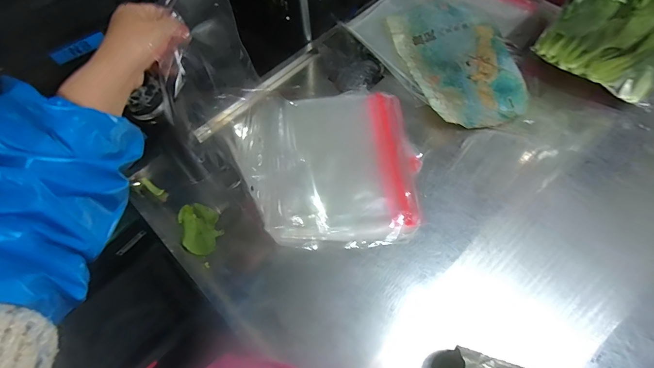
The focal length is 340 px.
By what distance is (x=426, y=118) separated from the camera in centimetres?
73.0

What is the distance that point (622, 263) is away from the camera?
60.0 centimetres

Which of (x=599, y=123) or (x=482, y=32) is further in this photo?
(x=482, y=32)

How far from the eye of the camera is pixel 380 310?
0.556 metres

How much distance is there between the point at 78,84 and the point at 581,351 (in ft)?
2.462

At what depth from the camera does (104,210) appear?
34.8 centimetres

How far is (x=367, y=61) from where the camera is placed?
0.787 metres

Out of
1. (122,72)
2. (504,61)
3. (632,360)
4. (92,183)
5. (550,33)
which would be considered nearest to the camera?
(92,183)

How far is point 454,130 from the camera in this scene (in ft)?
2.359

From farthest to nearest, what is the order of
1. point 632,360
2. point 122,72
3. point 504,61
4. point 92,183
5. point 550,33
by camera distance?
1. point 504,61
2. point 550,33
3. point 632,360
4. point 122,72
5. point 92,183

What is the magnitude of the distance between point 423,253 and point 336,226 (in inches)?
6.30

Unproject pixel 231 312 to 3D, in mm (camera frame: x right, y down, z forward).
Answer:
(-162, 219, 575)

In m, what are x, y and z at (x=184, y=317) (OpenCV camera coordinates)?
(-0.330, 0.308, 0.782)

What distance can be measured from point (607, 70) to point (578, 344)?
0.505m

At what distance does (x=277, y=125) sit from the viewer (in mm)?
687

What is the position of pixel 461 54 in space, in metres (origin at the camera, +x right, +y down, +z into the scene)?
(0.319, -0.306, 0.800)

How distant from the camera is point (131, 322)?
0.764 m

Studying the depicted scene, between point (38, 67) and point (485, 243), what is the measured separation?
78.7 cm

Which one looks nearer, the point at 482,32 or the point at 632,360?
the point at 632,360

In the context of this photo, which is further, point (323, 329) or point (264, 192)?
point (264, 192)

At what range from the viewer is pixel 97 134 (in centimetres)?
31.1

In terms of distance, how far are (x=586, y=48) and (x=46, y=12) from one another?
3.014 ft

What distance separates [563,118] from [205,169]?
0.790 metres
